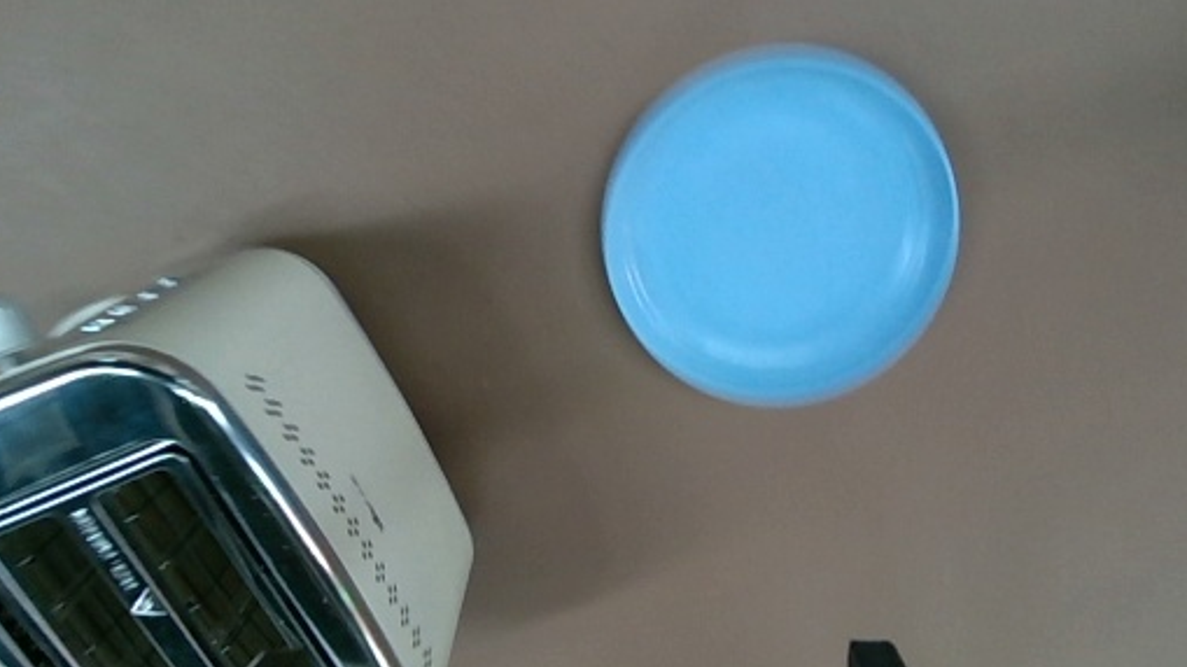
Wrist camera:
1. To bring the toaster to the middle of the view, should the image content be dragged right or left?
Right.
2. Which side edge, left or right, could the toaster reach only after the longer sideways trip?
Right.
